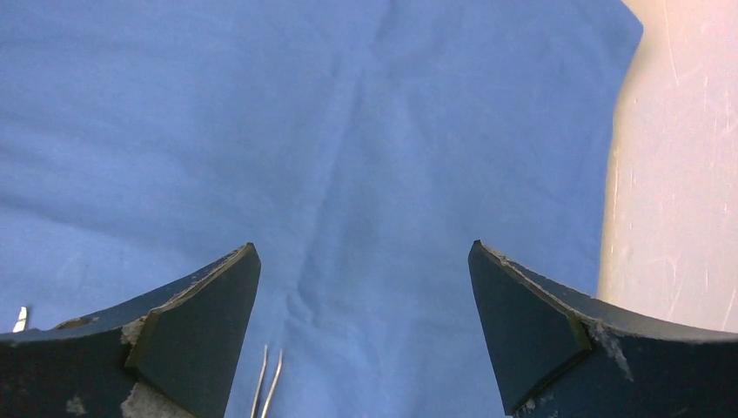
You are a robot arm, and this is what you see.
Operator: Quick one: how much further out is the spot at pixel (561, 29) than the spot at pixel (679, 132)?
Robot: about 0.050m
Operator: How far is the spot at pixel (191, 151) from me, looking through this camera?
Robot: about 0.272m
Operator: How far does the camera sit from the spot at pixel (363, 140)?
Robot: about 0.309m
Operator: Which sits closer to the camera, the spot at pixel (229, 30) or the spot at pixel (506, 111), in this frame?
Robot: the spot at pixel (229, 30)
Operator: Check: the spot at pixel (137, 61) nearer than 0.12m to camera? Write 1 for yes and 0 for no.
Robot: 0
Operator: Work out how far the spot at pixel (363, 140) is from the spot at pixel (229, 30).
Robot: about 0.135m
